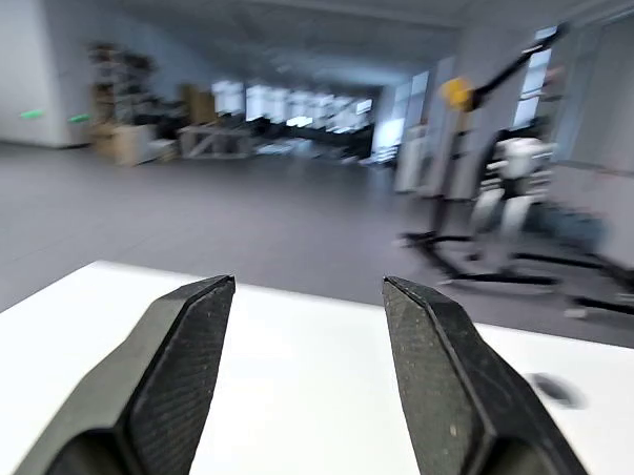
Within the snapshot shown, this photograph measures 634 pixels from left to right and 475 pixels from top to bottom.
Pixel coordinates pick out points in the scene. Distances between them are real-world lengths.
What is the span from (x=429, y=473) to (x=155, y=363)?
59mm

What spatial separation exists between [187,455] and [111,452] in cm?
2.3

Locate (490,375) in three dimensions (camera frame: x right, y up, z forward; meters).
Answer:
(0.031, -0.025, 0.056)

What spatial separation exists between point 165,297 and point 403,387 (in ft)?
0.208

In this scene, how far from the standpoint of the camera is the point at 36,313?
42.4 cm

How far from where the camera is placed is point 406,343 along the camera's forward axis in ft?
0.262

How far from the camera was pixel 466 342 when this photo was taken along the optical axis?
0.205ft

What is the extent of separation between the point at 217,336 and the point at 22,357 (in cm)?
41.7

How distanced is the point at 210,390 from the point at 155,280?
529mm

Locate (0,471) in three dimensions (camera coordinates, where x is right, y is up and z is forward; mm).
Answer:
(-253, -186, 232)

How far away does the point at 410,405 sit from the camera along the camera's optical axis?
0.246 ft

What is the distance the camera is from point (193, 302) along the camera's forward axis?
0.073 m

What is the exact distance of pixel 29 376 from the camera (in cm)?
32.5

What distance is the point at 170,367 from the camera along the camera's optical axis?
0.060 meters

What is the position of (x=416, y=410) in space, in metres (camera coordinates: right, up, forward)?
(0.023, -0.040, 0.071)

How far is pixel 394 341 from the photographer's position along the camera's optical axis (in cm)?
8.9

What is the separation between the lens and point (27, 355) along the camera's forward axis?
1.155 feet

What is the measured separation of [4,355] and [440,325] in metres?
0.484
